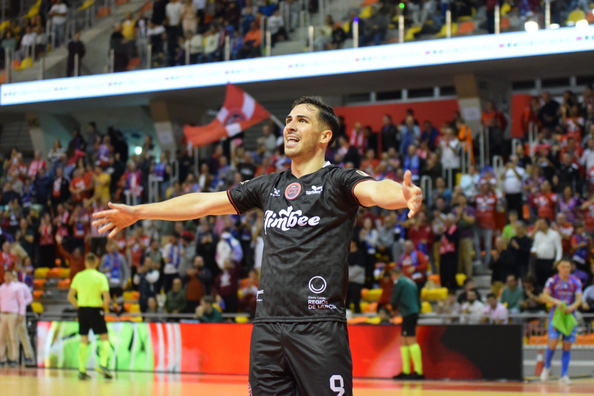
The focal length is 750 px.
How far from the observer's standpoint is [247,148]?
25672 mm

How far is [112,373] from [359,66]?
9544 mm

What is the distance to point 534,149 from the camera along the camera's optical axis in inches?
672

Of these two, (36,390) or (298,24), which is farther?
(298,24)

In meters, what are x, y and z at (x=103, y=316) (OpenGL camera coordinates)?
(-3.40, -2.08, -13.22)

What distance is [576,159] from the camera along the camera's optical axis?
16.3 m

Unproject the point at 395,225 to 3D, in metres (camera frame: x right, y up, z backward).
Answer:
(2.19, -0.61, -16.78)

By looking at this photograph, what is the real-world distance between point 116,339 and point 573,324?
8.69m

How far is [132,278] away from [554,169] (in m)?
10.6

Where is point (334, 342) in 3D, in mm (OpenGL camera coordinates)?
(190, -736, -3828)

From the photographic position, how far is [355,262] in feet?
52.1

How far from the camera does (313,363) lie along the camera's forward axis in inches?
148

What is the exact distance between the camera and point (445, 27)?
1805 centimetres

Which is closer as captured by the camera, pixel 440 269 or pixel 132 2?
pixel 440 269

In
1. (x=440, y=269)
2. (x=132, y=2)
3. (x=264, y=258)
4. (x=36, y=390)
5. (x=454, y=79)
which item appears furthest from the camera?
(x=132, y=2)

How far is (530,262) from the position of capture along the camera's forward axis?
50.0 ft

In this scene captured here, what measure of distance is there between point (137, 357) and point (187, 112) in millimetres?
11445

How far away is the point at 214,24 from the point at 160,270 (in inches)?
294

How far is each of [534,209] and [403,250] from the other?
119 inches

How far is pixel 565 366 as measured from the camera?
1222 cm

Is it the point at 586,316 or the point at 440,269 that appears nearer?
the point at 586,316

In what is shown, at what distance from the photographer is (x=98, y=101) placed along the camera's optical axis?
24.0 metres

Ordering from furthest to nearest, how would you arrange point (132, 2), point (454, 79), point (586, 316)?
point (132, 2) > point (454, 79) > point (586, 316)
